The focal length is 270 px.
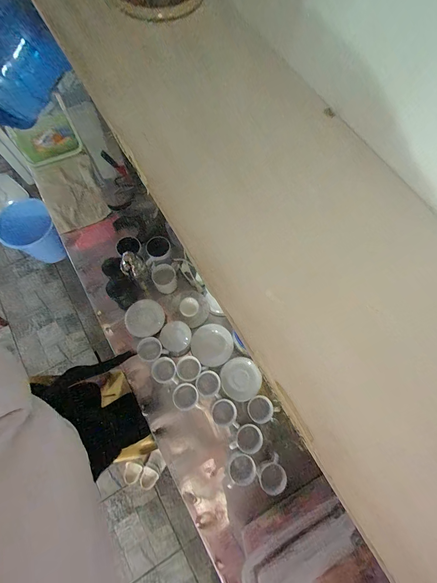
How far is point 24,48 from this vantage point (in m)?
0.879

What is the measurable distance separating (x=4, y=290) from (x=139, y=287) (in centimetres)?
157.3

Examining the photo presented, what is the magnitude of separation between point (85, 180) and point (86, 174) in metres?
0.035

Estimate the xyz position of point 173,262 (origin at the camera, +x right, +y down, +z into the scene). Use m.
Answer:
(-0.174, -0.113, 1.064)

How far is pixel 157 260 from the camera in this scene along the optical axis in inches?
42.12

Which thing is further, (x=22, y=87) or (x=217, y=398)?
(x=22, y=87)

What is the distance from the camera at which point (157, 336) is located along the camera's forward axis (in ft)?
3.310

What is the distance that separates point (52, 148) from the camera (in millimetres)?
1257

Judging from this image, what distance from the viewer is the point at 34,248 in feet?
5.768

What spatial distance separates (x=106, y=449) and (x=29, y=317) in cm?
120.8

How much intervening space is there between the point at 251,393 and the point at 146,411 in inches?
15.57

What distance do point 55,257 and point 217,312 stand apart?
1.409 meters

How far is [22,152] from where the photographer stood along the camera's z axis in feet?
3.801

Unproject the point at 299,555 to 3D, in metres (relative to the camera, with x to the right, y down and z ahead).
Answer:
(0.183, 0.599, 0.618)

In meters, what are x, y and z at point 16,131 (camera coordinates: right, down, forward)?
(-0.851, -0.673, 1.150)

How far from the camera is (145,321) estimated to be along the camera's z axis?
1060 mm

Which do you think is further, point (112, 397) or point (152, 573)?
point (152, 573)

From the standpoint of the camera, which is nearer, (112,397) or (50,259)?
(112,397)

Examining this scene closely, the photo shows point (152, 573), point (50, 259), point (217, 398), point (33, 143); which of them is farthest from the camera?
point (50, 259)

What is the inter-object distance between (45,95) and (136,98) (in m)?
0.802

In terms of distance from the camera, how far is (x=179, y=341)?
0.985 metres

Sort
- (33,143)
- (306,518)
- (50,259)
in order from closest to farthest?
(306,518) → (33,143) → (50,259)

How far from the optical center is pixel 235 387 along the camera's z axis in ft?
3.110
